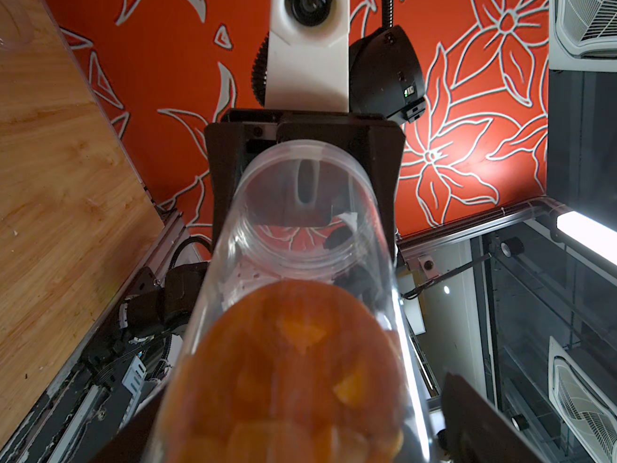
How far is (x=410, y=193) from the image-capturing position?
81.9 centimetres

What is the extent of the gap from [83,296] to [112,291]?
0.054 metres

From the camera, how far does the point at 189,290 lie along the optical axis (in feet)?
1.630

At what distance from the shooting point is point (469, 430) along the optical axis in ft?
0.243

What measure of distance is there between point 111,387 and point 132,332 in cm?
7.1

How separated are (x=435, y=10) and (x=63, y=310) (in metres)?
0.808

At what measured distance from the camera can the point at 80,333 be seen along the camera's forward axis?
0.429m

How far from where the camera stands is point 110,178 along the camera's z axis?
56.7cm

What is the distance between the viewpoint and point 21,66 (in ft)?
1.445

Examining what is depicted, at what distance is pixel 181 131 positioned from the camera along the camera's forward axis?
711mm

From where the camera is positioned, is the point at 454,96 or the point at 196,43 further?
the point at 454,96

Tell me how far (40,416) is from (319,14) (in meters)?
0.457

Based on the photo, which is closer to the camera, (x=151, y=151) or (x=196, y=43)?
(x=196, y=43)

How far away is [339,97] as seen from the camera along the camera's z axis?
0.597 ft

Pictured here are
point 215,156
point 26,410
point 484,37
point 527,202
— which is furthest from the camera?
point 527,202

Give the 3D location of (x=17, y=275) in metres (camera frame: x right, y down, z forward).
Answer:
(-0.330, 0.046, 0.367)

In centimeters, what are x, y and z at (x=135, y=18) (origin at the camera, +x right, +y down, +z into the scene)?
(-34.3, -39.7, 60.5)

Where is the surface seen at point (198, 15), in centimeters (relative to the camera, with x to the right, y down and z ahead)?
(-22.0, -40.6, 60.9)

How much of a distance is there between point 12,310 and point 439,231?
85.6 cm

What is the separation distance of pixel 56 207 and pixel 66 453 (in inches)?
11.12

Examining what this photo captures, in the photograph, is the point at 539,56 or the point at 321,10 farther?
the point at 539,56

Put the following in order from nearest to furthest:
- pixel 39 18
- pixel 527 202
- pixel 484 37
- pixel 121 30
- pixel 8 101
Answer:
pixel 8 101
pixel 39 18
pixel 121 30
pixel 484 37
pixel 527 202

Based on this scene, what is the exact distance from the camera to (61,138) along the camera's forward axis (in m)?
0.479
